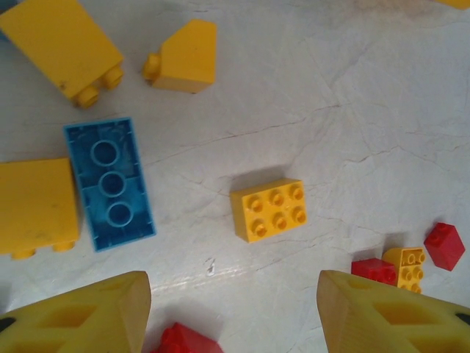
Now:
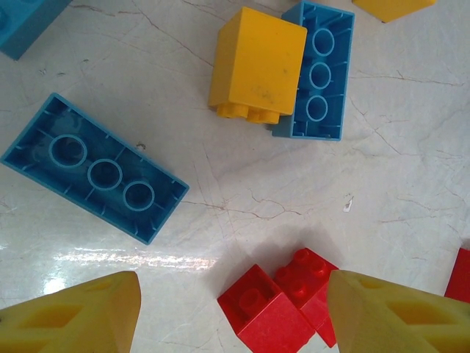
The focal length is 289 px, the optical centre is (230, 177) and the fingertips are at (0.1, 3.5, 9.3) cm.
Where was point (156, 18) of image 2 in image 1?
out of view
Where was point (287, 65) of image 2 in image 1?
[55, 200]
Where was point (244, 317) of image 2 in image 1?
out of view
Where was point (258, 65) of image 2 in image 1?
[19, 213]
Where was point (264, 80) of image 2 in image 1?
[32, 223]
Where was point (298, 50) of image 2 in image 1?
[63, 182]
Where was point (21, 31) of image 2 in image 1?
out of view
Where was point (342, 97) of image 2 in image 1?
[144, 195]
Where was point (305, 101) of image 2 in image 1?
[105, 213]
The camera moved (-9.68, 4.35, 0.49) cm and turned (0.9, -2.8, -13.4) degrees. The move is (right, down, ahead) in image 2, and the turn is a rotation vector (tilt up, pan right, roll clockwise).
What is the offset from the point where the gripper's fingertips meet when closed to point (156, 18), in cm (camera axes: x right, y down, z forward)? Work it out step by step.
In image 1: out of view, so can't triangulate
Depth by eye ~ 13.3 cm
Right of the camera = (x - centre x) * depth / focal length = (156 - 230) * 13.3 / 289 = -3.4 cm
Down from the camera = (y - centre y) * depth / focal length = (18 - 177) * 13.3 / 289 = -7.3 cm
Offset = (right, down, depth) - fingertips = (-3.4, -7.3, 13.3) - (0.1, 3.5, 9.3) = (-3.5, -10.8, 4.0) cm
If I closed now, would that point be between the fingertips? no
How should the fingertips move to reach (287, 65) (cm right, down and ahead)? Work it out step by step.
In image 1: (55, 200)
Lens distortion: small
Without the rotation = (55, 200) rotated by (-0.9, 2.8, 13.4) degrees = (73, 165)
Disparity in x = 73 - 287 = -214 px
Pixels from centre = 73 - 230 = -157 px
Depth = (focal length * move right - pixels from centre * move ahead) / disparity = (289 * (-9.68) - (-157) * 0.49) / (-214) = (-2797.52 - (-76.93)) / (-214) = -2720.59 / (-214) = 12.7 cm
Right of the camera = (x - centre x) * depth / focal length = (287 - 230) * 12.7 / 289 = 2.5 cm
Down from the camera = (y - centre y) * depth / focal length = (65 - 177) * 12.7 / 289 = -4.9 cm
Offset = (right, down, depth) - fingertips = (2.5, -4.9, 12.7) - (0.1, 3.5, 9.3) = (2.4, -8.4, 3.4) cm
If I closed now, would that point be between the fingertips? no
